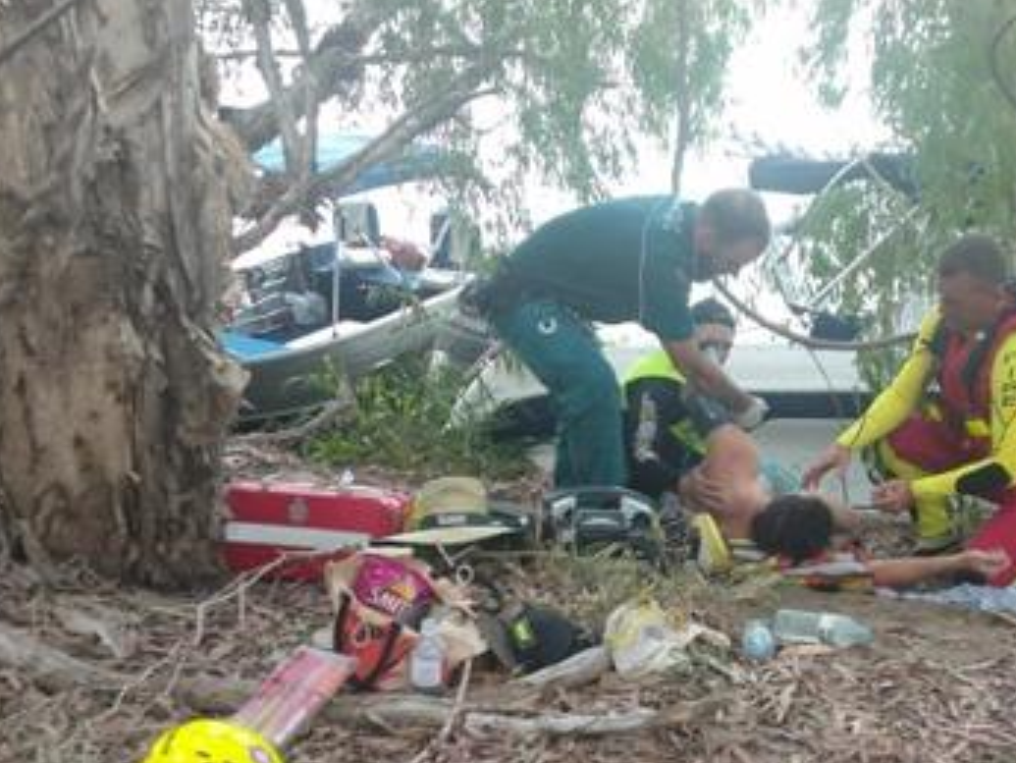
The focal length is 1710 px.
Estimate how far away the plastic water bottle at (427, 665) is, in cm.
394.5
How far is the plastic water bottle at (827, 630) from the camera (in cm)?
441.0
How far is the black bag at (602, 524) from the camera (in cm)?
518.0
